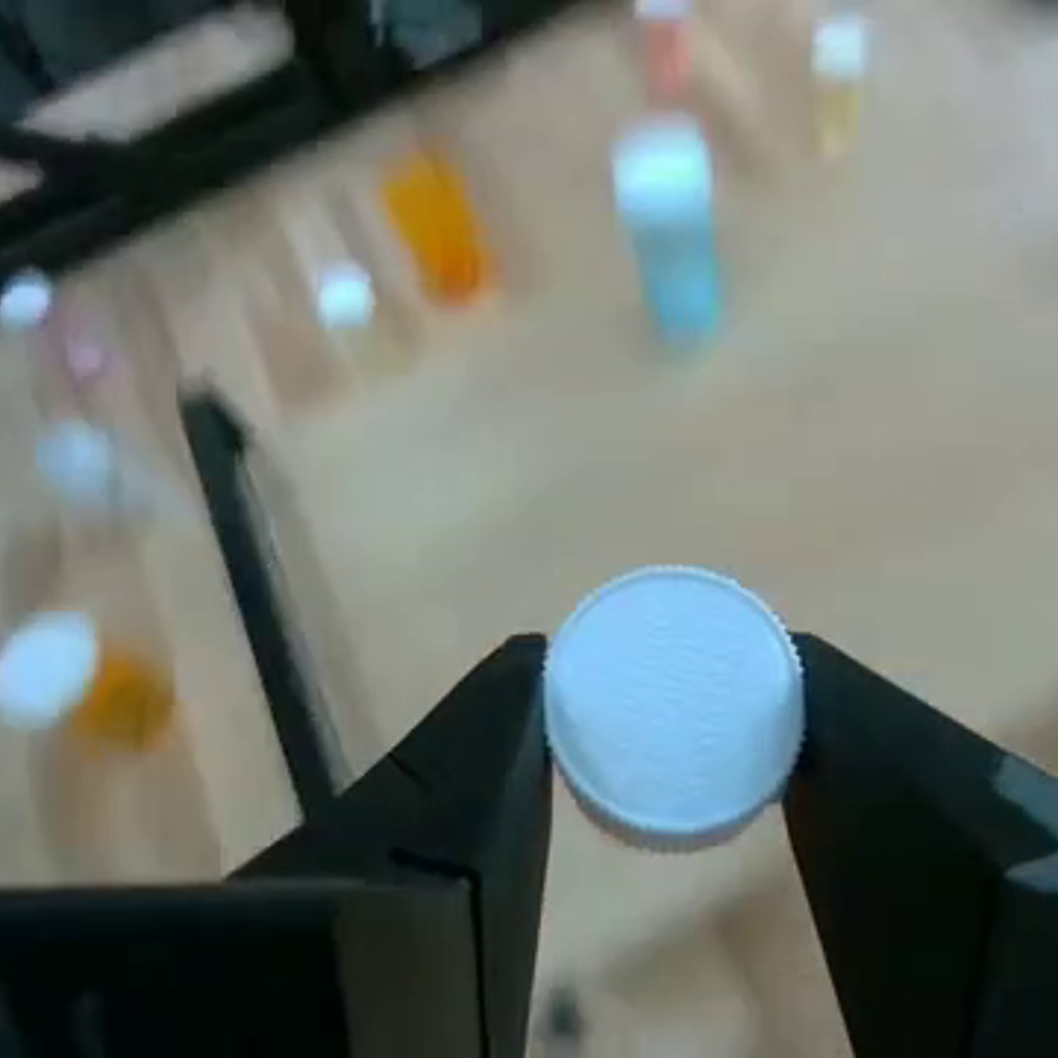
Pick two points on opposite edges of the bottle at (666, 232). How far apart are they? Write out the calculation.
Real span ≈ 2.3 cm
Endpoints: (630, 235), (712, 229)
Span in pixels = √((712 − 630)² + (235 − 229)²) = 82 px
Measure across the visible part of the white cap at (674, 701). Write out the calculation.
Real span ≈ 2.6 cm
Endpoints: (674, 568), (674, 841)
Span in pixels = 841 − 568 = 273 px
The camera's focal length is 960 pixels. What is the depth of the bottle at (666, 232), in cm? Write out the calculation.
Depth = focal length × real span / span in pixels = 960 × 2.3 / 82 = 26.9 cm
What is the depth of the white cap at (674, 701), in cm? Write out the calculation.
Depth = focal length × real span / span in pixels = 960 × 2.6 / 273 = 9.1 cm
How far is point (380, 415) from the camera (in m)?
0.32
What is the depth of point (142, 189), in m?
0.60
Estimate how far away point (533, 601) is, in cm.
27.6
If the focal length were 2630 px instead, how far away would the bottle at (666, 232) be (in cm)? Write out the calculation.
Depth = focal length × real span / span in pixels = 2630 × 2.3 / 82 = 73.8 cm
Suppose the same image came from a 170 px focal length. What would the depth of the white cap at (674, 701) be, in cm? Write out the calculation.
Depth = focal length × real span / span in pixels = 170 × 2.6 / 273 = 1.6 cm
